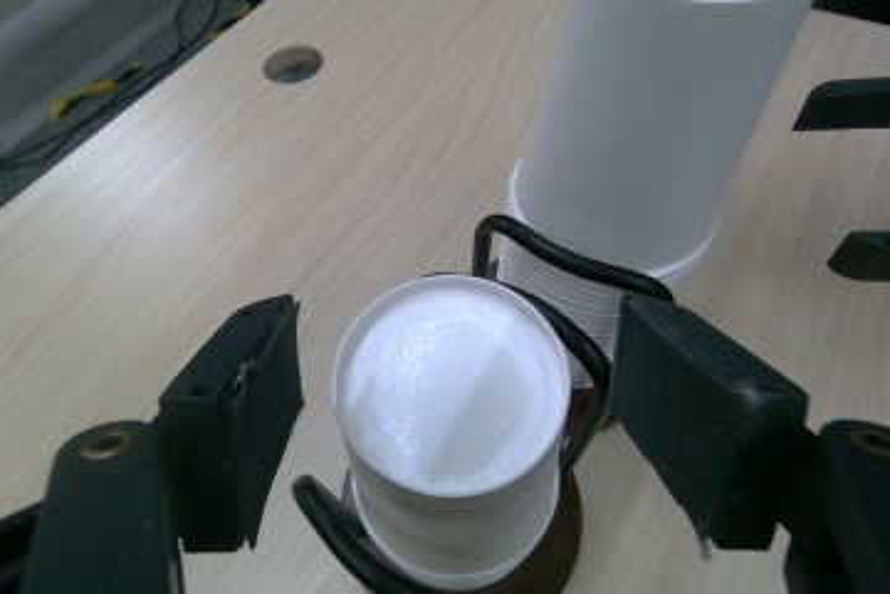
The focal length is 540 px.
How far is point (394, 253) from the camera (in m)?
0.33
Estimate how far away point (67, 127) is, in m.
1.48
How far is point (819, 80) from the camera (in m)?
0.38
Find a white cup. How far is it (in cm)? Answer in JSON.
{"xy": [451, 372], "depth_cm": 12.4}
